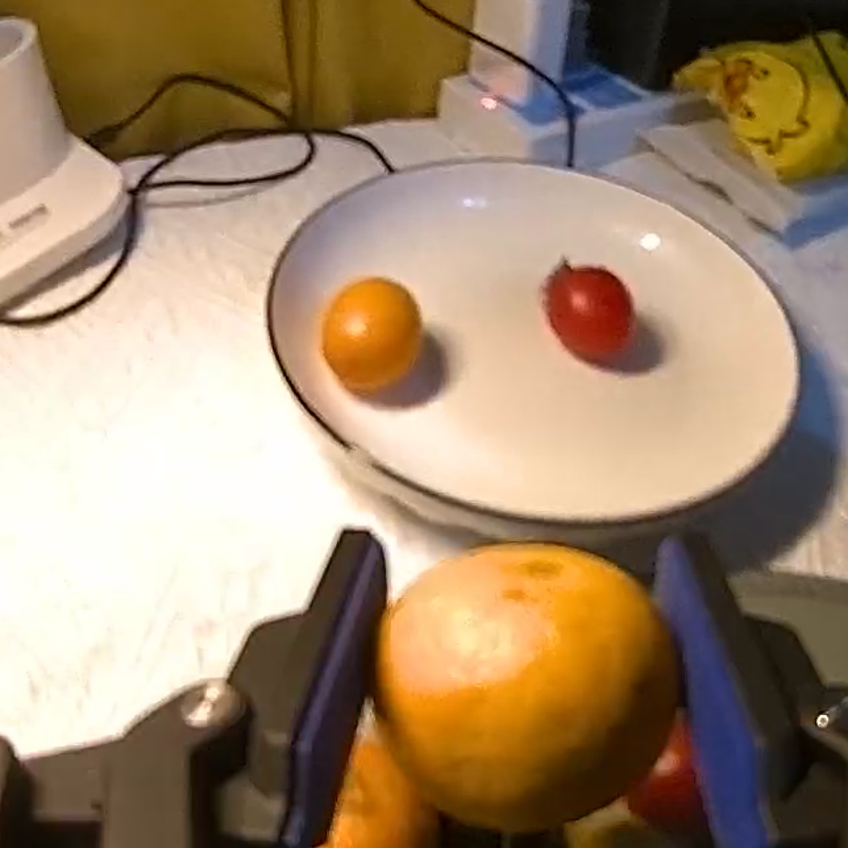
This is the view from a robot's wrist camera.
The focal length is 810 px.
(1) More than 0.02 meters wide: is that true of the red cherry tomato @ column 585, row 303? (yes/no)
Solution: Yes.
